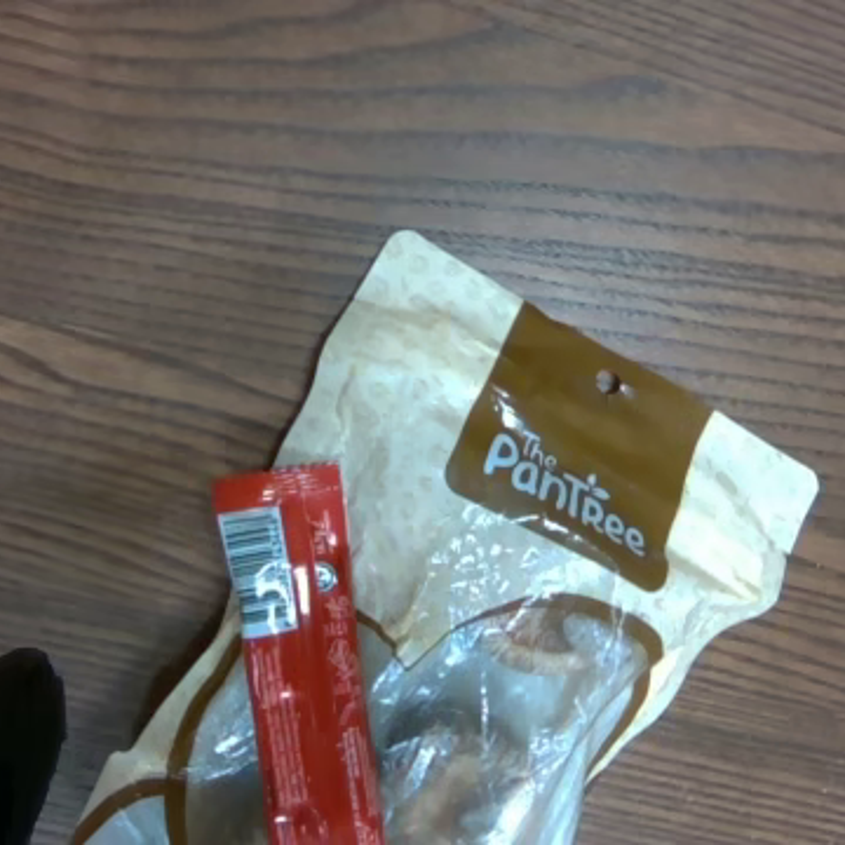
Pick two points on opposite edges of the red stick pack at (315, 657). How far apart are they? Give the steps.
Actual size ≈ 2.8 cm
Endpoints: (247, 666), (357, 653)
Size in pixels = √((357 − 247)² + (666 − 653)²) = 111 px
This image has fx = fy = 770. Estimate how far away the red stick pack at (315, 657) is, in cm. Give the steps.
Depth = focal length × actual size ÷ size in pixels = 770 × 2.8 ÷ 111 = 19.4 cm
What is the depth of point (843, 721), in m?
0.249
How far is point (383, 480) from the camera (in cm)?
20.3
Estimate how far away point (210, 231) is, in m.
0.216
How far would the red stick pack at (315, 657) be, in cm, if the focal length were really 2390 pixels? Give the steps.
Depth = focal length × actual size ÷ size in pixels = 2390 × 2.8 ÷ 111 = 60.3 cm
